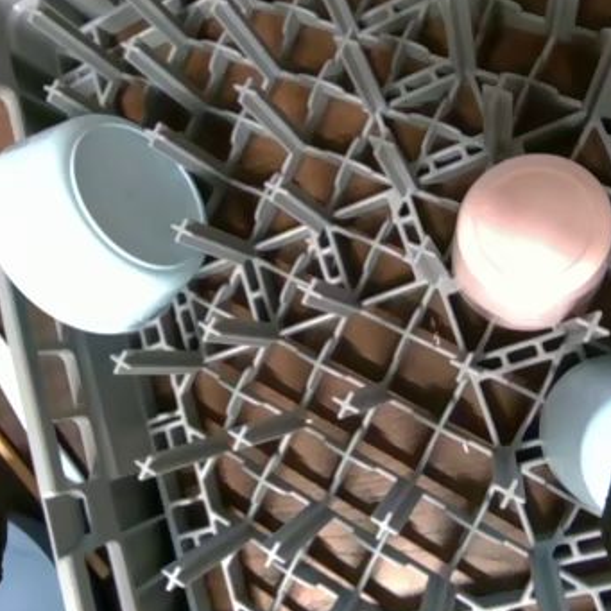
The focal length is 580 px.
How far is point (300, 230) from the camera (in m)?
0.347
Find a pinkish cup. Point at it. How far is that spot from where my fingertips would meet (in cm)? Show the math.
Where the fingertips would meet: at (307, 520), depth ≈ 9.5 cm
Pinkish cup: at (534, 219), depth ≈ 21.9 cm
Ahead = object depth - fingertip depth = 21.9 - 9.5 = 12.4 cm
Right of the fingertips ≈ 8.6 cm
Down from the fingertips ≈ -6.8 cm
Distance = sqrt(ahead^2 + right^2 + down^2) = sqrt(12.4^2 + 8.6^2 + (-6.8)^2) = 16.6 cm
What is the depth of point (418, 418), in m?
0.320
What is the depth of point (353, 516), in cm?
33.7
